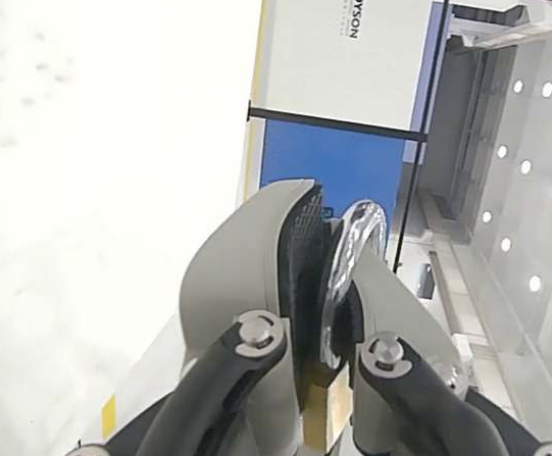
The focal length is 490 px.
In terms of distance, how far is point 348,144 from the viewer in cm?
309.7

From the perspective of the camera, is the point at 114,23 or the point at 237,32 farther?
the point at 237,32

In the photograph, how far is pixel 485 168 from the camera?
35.438ft

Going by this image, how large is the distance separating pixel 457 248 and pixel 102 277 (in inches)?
402.00

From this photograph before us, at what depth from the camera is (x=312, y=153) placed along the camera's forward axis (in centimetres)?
318.9

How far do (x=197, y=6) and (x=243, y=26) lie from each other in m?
0.166

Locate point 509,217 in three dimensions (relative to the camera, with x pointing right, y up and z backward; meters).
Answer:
(5.019, 0.223, -9.983)

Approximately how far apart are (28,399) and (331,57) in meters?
2.912

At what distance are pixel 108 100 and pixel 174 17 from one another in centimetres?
10.8

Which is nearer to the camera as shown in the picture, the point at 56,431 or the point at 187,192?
the point at 56,431

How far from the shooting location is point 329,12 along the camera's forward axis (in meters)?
2.862

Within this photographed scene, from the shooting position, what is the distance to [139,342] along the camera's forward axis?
47.3cm

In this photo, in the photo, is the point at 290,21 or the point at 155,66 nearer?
the point at 155,66

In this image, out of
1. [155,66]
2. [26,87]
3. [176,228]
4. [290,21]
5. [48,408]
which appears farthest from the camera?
[290,21]

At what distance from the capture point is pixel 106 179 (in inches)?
13.23

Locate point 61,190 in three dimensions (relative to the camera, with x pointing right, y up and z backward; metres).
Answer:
(-0.120, 0.021, -0.289)

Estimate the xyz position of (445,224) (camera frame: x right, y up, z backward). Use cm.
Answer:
(374.6, 7.0, -1047.2)

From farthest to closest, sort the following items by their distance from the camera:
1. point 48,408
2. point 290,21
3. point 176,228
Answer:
1. point 290,21
2. point 176,228
3. point 48,408

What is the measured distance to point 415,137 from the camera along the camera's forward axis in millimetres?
2967

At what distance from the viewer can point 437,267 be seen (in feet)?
30.918

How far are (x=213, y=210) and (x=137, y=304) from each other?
0.212 m

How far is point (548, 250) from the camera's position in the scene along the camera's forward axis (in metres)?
8.879

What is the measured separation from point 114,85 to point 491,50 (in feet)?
40.671
